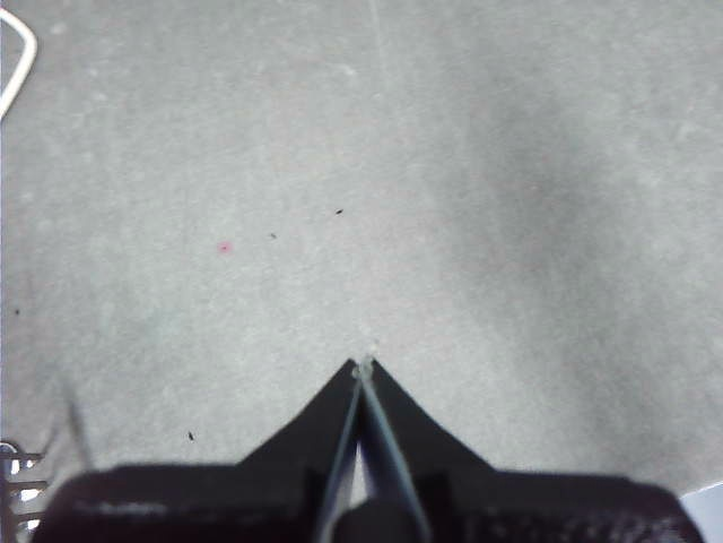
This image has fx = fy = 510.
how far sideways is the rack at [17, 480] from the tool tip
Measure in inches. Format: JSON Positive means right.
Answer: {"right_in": -9.1}
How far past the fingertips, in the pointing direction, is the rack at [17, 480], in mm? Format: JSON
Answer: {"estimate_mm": 145}
